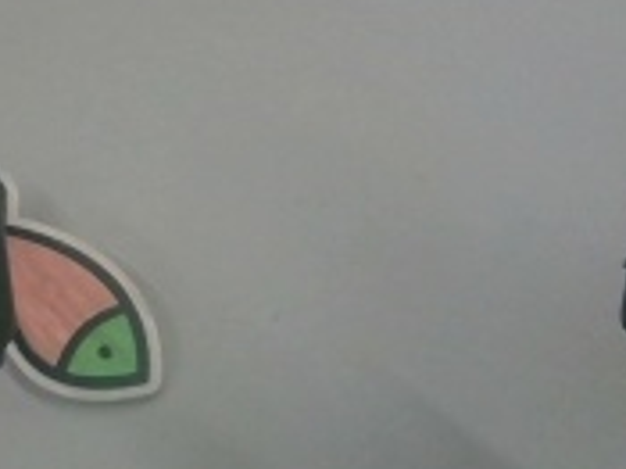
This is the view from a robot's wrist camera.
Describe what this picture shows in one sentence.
A fish-shaped cutout with a pink body, a green head and dark outlines lies at the left of a plain grey surface, with a bit of something dark at the right edge.
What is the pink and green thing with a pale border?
It is a flat cutout or sticker of a cartoon fish.
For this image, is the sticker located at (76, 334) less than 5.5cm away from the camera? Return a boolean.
false
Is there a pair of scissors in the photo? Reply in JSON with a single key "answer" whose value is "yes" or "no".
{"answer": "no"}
